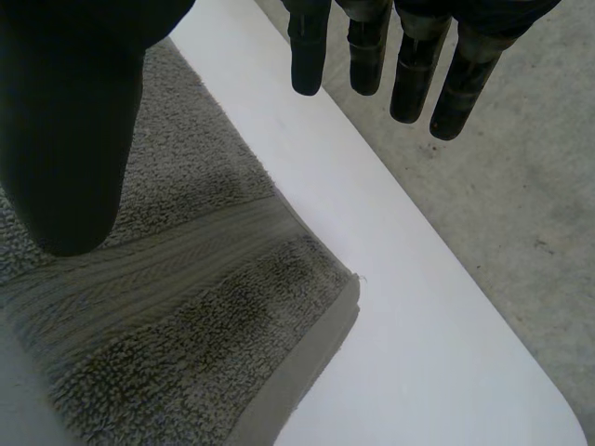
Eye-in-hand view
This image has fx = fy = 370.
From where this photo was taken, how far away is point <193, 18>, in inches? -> 20.1
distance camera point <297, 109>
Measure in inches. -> 21.5
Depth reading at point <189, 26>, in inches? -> 19.5
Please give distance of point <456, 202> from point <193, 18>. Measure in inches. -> 18.6
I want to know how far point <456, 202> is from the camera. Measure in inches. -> 22.3
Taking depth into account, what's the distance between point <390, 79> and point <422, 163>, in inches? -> 5.7
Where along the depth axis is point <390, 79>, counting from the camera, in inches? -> 23.0
